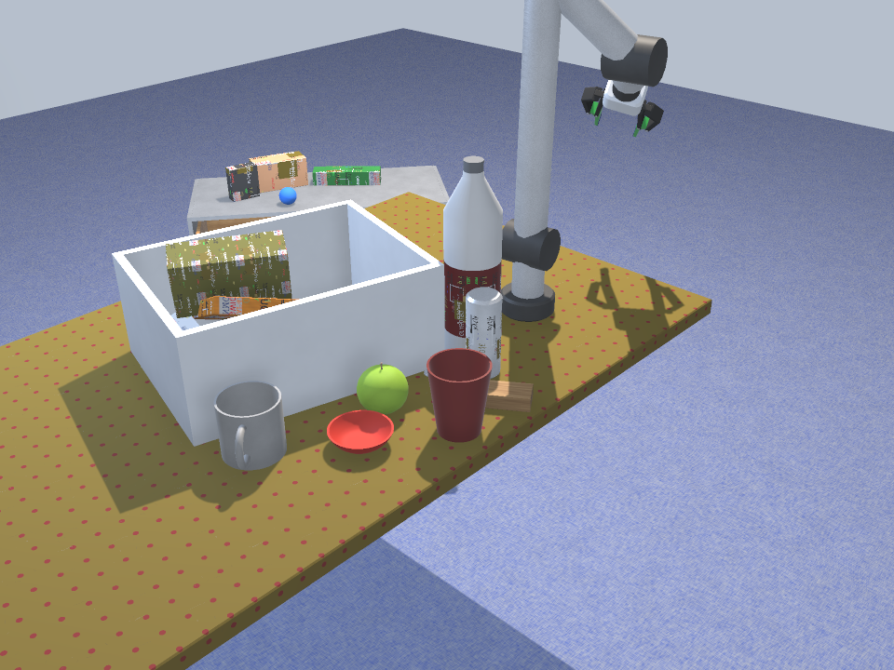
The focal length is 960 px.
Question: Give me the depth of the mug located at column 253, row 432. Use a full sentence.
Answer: Relative to the camera, the mug located at column 253, row 432 sits at a depth of 1.2 metres.

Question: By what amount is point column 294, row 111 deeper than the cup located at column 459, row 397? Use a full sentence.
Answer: Point column 294, row 111 is farther from the camera than the cup located at column 459, row 397 by 4.2 metres.

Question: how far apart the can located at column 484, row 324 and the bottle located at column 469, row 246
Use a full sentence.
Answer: The can located at column 484, row 324 and the bottle located at column 469, row 246 are 0.1 metres apart.

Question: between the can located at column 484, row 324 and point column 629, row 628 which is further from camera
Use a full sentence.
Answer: Of the two, the can located at column 484, row 324 and point column 629, row 628, the farther is point column 629, row 628.

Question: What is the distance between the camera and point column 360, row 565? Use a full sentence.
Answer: The estimated depth of point column 360, row 565 from the camera is 2.3 metres.

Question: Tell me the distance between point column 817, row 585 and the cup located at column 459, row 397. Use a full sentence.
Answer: Measured in 3D, the distance from point column 817, row 585 to the cup located at column 459, row 397 is 1.4 metres.

